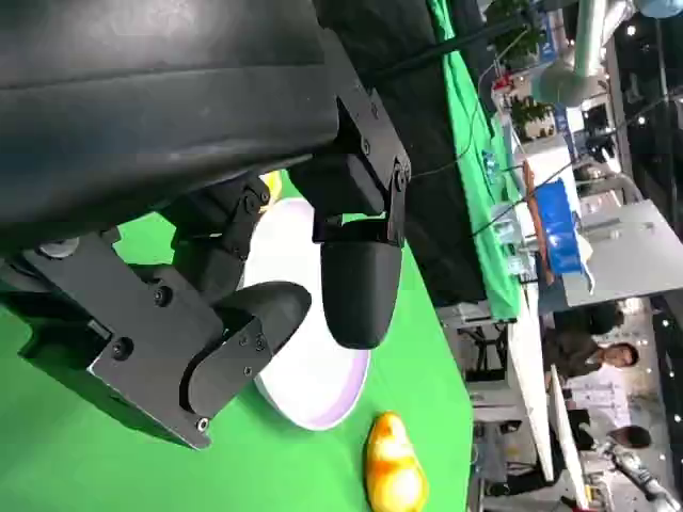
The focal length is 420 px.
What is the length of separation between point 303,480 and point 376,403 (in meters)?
0.149

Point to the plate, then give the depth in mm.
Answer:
[310,379], 361 mm

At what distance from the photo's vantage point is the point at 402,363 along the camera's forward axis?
548mm

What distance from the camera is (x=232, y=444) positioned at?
0.894ft

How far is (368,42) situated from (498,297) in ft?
2.452

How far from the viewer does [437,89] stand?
3.041 feet

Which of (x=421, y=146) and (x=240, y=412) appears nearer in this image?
(x=240, y=412)

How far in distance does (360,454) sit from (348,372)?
3.15 inches

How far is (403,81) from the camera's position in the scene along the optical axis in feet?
3.076

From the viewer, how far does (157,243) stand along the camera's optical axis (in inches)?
10.16

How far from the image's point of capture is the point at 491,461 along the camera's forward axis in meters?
2.341

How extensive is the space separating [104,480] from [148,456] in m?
0.025

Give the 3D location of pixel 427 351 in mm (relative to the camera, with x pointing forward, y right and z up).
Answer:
(636, 121, -142)

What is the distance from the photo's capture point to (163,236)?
0.264 metres

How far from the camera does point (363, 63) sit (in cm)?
94.5

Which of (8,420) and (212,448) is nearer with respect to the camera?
(8,420)

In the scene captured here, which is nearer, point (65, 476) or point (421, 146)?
point (65, 476)

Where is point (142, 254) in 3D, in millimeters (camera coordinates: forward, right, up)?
(246, -120, 2)
